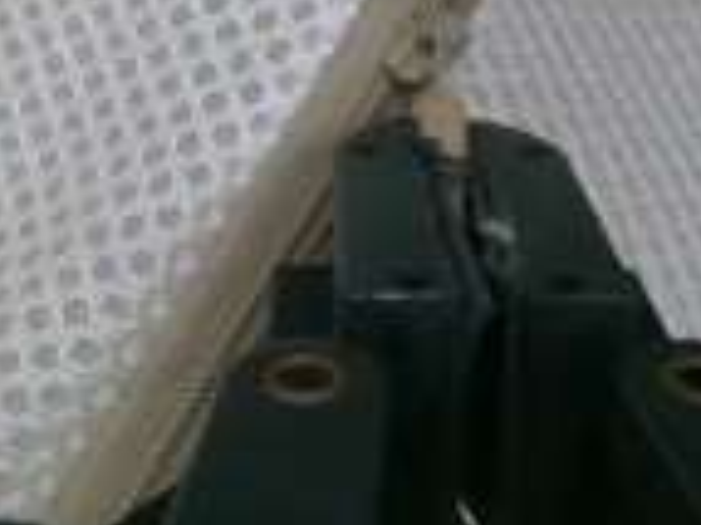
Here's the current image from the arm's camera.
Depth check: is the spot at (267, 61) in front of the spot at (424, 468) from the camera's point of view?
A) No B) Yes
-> A
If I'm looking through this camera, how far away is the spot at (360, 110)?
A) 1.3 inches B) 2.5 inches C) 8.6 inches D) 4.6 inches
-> D
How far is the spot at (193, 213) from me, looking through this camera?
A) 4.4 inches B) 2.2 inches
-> A
